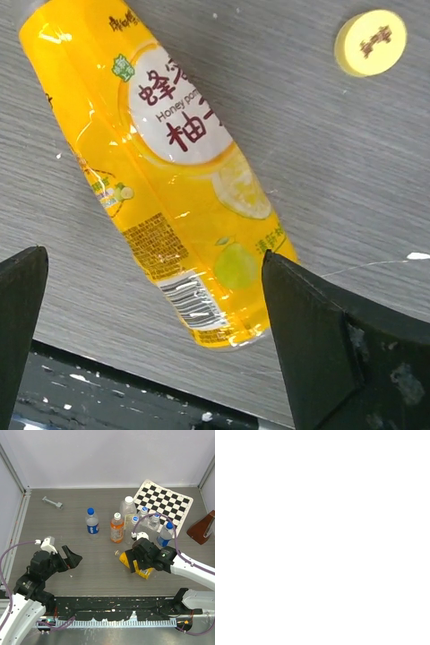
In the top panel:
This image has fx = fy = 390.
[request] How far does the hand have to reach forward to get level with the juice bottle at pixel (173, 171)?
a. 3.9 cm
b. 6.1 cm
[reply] a. 3.9 cm
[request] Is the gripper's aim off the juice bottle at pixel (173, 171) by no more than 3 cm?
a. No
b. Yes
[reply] b. Yes
